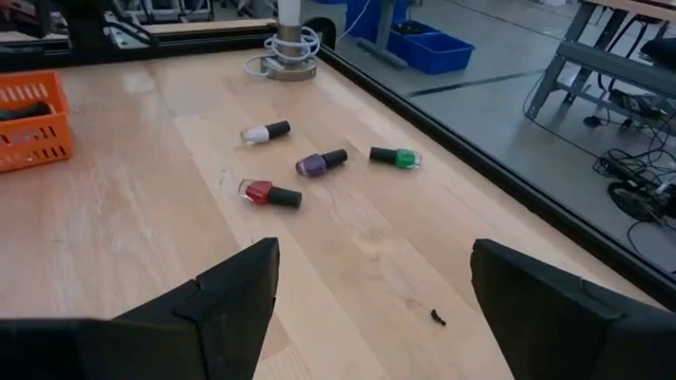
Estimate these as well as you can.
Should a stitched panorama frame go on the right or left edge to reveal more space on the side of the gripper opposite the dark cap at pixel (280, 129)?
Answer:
right
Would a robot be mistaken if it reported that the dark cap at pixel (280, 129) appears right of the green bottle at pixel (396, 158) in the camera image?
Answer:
yes
